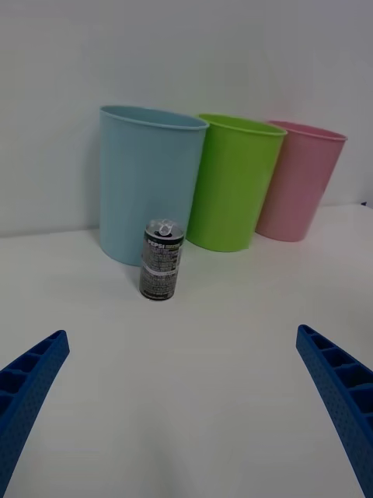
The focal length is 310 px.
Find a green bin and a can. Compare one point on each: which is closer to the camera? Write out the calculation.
Green bin: pixel (236, 168), depth ≈ 50.1 cm
Can: pixel (162, 246), depth ≈ 38.5 cm
Depths: 38.5 < 50.1
Closer to the camera: can
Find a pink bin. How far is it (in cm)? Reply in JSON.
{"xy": [305, 165], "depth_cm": 58.0}
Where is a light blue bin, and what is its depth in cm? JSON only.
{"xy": [144, 165], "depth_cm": 41.7}
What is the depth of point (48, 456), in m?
0.24
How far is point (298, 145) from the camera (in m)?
0.56
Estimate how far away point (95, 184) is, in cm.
54.5
